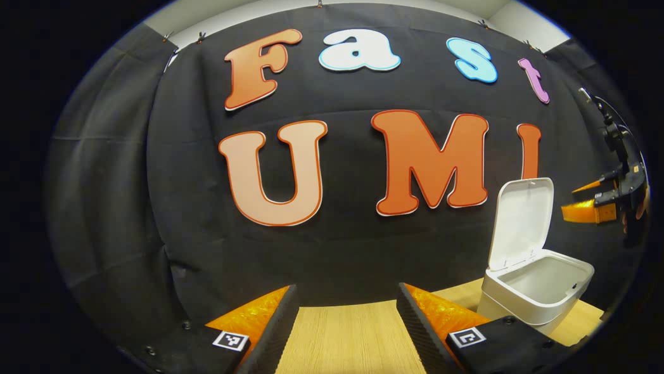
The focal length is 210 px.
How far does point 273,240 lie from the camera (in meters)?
0.554

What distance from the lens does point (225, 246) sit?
1.835 feet

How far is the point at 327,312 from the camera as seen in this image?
563mm

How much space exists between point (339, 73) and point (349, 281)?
2.277ft

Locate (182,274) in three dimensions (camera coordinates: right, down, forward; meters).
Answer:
(-0.465, 0.287, 0.434)

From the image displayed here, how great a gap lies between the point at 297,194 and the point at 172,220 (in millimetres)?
387

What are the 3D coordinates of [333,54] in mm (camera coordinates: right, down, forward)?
(-3, -444, 474)

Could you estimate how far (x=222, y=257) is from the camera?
1.849ft

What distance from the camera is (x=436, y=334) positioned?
59 millimetres

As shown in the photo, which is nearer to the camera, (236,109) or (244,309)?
(244,309)

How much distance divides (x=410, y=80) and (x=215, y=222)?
0.762 metres

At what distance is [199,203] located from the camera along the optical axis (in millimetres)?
526

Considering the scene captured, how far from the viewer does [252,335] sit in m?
0.066

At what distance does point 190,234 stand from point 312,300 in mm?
465

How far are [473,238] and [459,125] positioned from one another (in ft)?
1.344

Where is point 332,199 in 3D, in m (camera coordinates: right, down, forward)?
(0.002, 0.038, 0.529)

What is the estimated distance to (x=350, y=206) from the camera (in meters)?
0.530

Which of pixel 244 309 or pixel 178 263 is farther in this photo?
pixel 178 263

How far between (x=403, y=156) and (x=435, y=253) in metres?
0.348

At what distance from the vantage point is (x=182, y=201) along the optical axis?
47.4 cm

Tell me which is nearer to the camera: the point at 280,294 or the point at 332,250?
the point at 280,294
